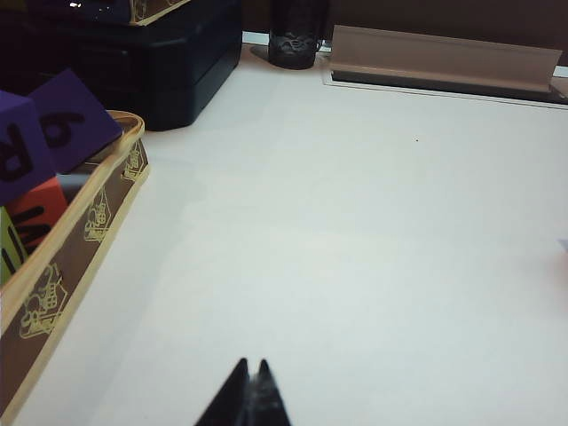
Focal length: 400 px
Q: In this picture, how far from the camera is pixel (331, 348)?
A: About 24.0 cm from the camera.
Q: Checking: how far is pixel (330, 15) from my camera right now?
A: The depth is 65.4 cm.
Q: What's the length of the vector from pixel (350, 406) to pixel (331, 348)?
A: Somewhere around 3.5 cm.
